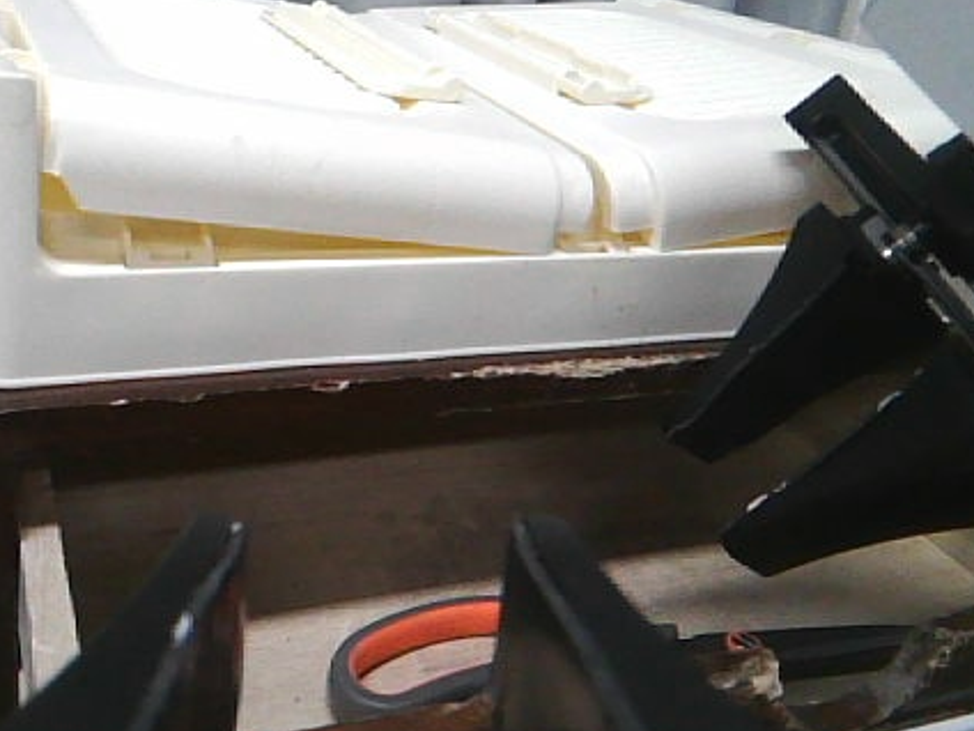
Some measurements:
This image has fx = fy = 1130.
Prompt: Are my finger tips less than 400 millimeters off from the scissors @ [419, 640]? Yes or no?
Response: yes

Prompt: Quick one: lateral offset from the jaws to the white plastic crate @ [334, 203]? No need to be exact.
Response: left 9 millimeters

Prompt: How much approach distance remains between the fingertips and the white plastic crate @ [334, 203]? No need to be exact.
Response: about 163 millimeters

